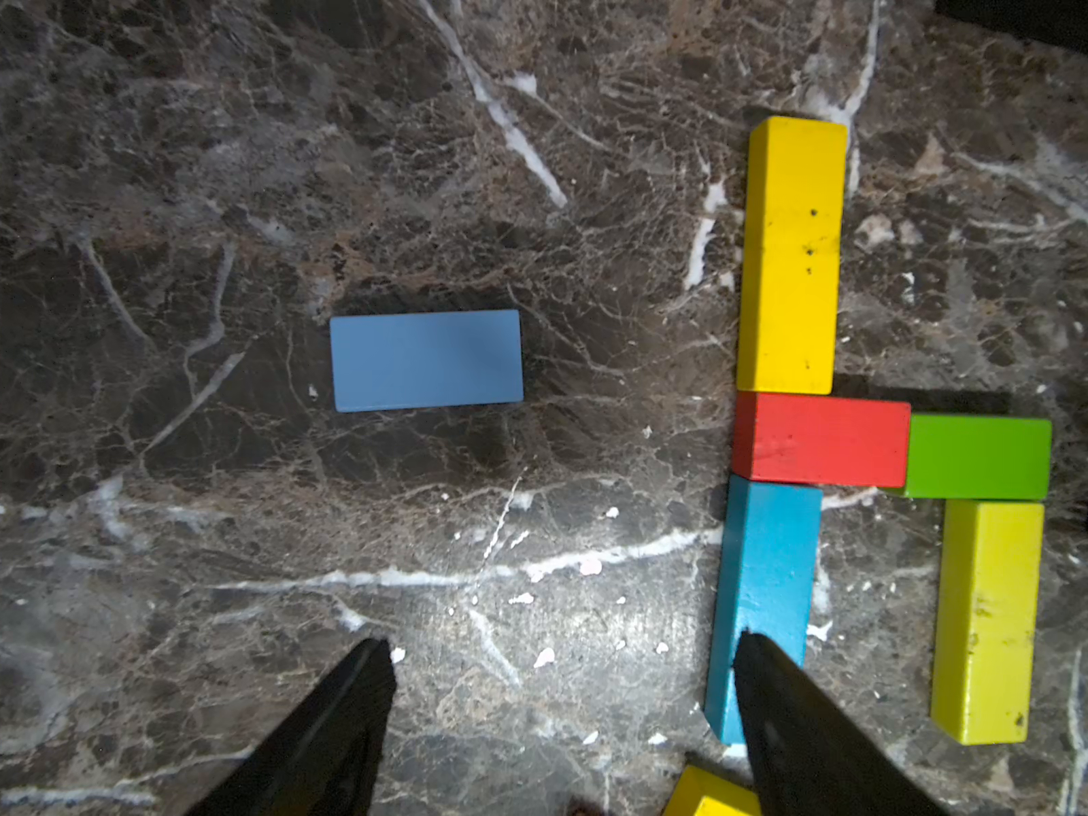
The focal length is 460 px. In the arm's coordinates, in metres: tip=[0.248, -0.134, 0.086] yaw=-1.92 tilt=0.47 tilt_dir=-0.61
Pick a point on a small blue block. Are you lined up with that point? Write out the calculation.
Small blue block: pixel (427, 360)
Spot straight below the gripper: (531, 540)
Gap right in the picture ≈ -0.035 m
Gap up in the picture ≈ 0.062 m
Picture right, in the arm's axes = (cos(yaw), sin(yaw)) = (cos(-1.92), sin(-1.92)) = (-0.342, -0.940)
Picture up, in the arm's axes = (-sin(yaw), cos(yaw)) = (0.940, -0.342)
Move = gap right * picture right + gap up * picture up = -0.035 * (-0.342, -0.940) + 0.062 * (0.940, -0.342) = (0.070, 0.012) m
Target = tip + move = (0.248, -0.134) + (0.070, 0.012) = (0.318, -0.122) m
Length of the move = sqrt(0.070^2 + 0.012^2) = 0.071 m
Lined up (within 0.02 m)? 0.071 >= 0.02, so no
